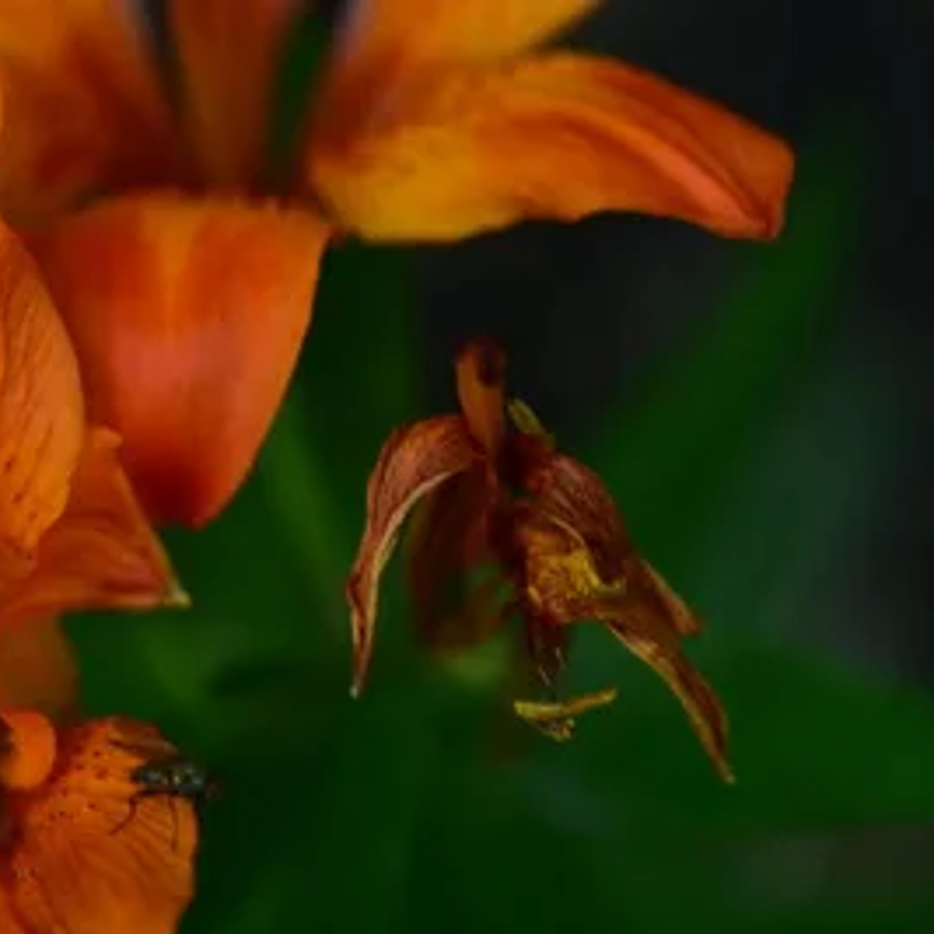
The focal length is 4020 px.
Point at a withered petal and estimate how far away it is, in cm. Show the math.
Location: (393, 508)
Edge pixels: (351, 690), (446, 414)
Apparent size = √((446 − 351)² + (690 − 414)²) = 292 px
Actual size ≈ 2.9 cm
Depth = focal length × actual size ÷ apparent size = 4020 × 2.9 ÷ 292 = 39.9 cm
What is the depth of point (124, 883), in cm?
39.8
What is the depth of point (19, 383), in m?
0.414
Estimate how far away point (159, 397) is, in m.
0.414
